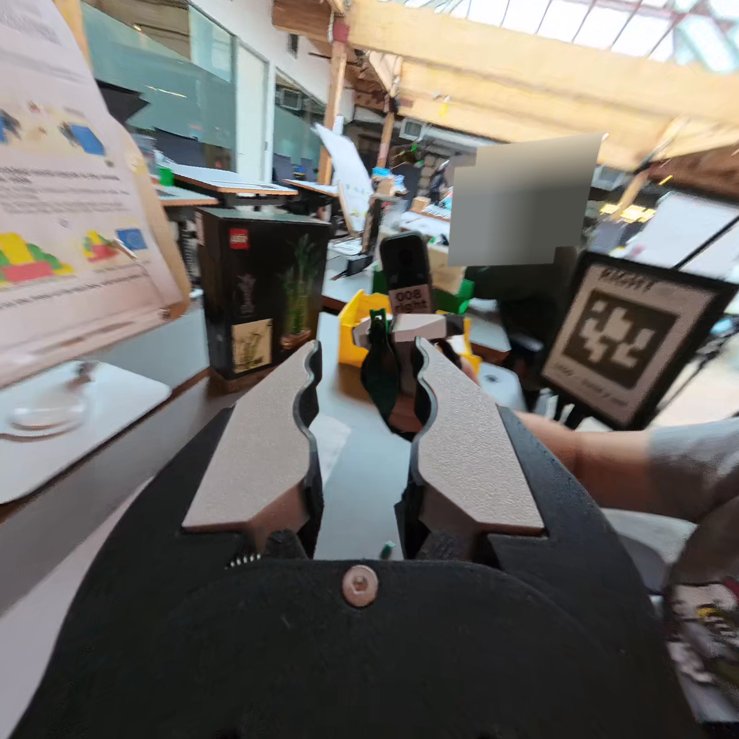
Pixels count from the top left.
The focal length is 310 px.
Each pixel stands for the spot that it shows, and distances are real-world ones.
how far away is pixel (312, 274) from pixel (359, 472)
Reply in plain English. Estimated: 326 mm.
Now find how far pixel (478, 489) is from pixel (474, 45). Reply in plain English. Roughly 6876 mm in a straight line.
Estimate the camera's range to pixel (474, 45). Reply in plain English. 4648 mm, roughly.
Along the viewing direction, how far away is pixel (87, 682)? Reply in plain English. That's 43 mm.
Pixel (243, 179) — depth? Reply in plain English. Approximately 2829 mm.
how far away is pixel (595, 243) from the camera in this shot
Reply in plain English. Depth: 3414 mm.
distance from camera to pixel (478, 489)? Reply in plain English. Roughly 69 mm.
